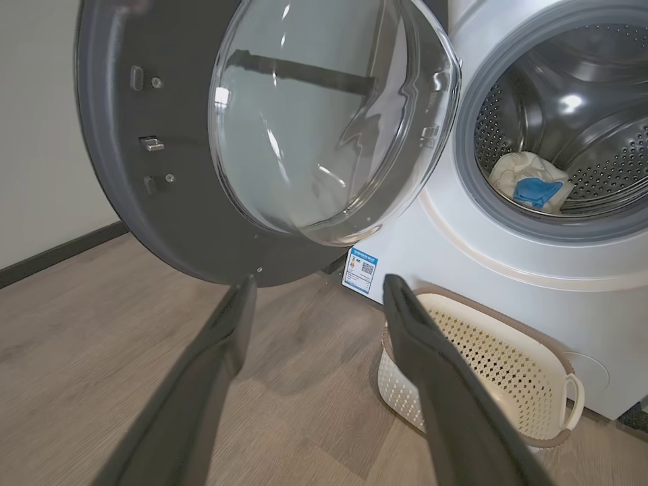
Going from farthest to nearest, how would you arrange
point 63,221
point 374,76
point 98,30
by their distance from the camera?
point 63,221 → point 374,76 → point 98,30

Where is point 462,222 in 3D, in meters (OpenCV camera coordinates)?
(0.247, -0.036, 0.594)

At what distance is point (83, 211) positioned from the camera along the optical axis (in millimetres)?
864

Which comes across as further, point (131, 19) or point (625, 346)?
point (625, 346)

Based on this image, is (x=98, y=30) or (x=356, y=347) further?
(x=356, y=347)

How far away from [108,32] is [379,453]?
2.060 feet

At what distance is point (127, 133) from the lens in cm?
22.9

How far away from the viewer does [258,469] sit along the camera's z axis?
20.08 inches

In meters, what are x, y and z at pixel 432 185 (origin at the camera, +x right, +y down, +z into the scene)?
(0.192, -0.102, 0.588)

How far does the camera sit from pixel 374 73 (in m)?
0.369

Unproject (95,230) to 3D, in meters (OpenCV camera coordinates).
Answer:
(-0.640, -0.034, 0.908)

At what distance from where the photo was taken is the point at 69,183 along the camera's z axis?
807 mm

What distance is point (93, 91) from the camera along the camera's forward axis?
0.685 feet

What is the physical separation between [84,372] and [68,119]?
57.0 centimetres

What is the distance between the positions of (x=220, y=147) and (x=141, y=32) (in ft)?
0.345

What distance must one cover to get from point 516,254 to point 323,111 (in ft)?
1.400

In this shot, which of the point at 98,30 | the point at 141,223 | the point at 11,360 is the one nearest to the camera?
the point at 98,30

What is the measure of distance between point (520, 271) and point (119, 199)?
0.601 metres

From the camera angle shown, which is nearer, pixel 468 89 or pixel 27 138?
pixel 468 89

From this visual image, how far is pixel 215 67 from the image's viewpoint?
0.252 metres

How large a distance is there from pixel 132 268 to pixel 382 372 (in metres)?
0.708

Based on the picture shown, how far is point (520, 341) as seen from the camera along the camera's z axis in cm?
60.3

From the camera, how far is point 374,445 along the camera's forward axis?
552 mm
